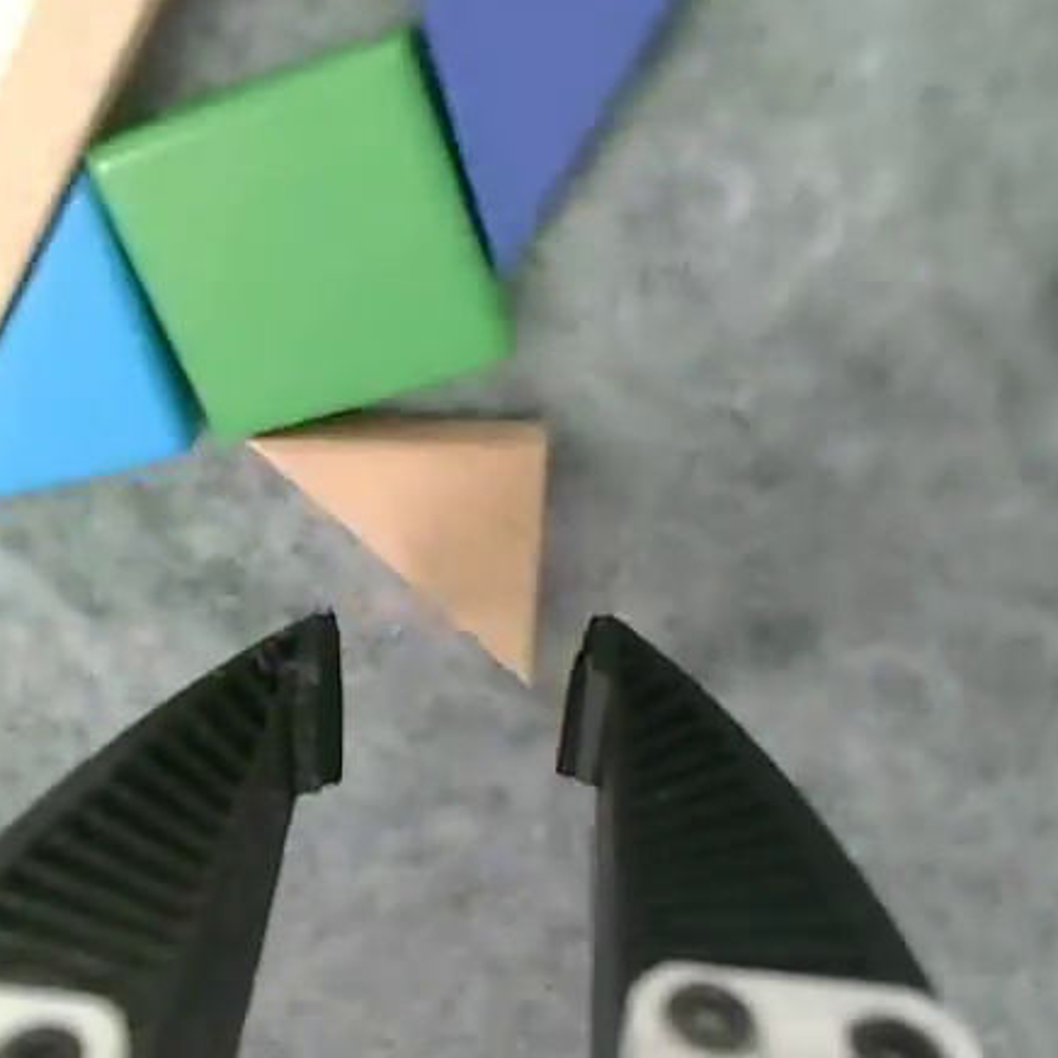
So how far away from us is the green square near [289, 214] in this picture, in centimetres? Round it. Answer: I'd estimate 11 cm.
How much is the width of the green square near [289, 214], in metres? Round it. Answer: I'd say 0.04 m.
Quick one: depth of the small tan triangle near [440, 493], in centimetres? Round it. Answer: It's roughly 13 cm from the lens.
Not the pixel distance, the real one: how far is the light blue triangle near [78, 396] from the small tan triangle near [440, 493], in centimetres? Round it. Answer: roughly 4 cm
